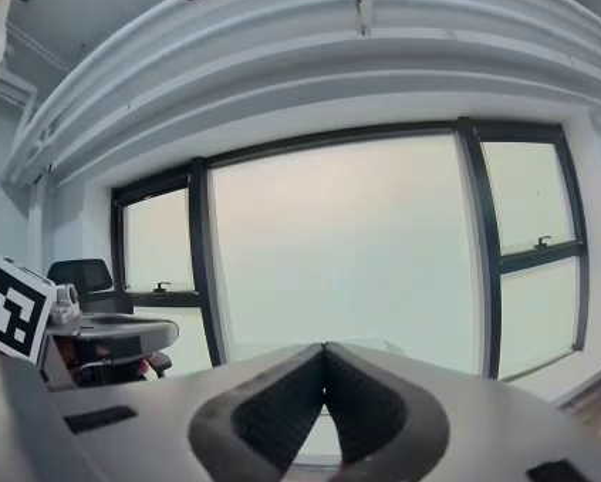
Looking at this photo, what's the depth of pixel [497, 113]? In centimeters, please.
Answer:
86.8 cm
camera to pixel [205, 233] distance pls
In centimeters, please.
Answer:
128.8 cm
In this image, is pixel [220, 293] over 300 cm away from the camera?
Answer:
Nope
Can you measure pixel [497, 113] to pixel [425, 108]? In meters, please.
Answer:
0.529 m
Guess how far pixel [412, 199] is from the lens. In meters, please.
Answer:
1.111 m
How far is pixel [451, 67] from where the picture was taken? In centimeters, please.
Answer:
77.6 cm
